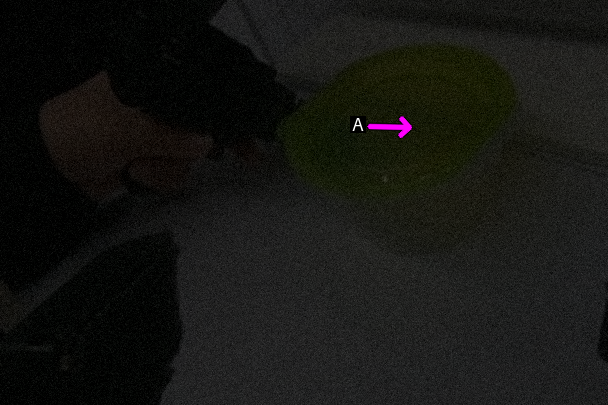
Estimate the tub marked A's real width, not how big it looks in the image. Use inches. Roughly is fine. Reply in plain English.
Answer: 4 inches, roughly.
